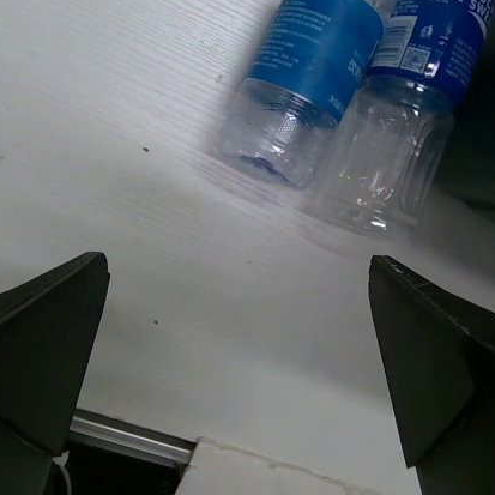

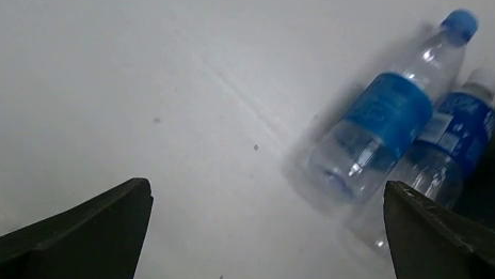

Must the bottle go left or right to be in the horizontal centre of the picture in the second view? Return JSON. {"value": "left"}
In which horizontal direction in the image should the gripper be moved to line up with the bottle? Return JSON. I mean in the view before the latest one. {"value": "right"}
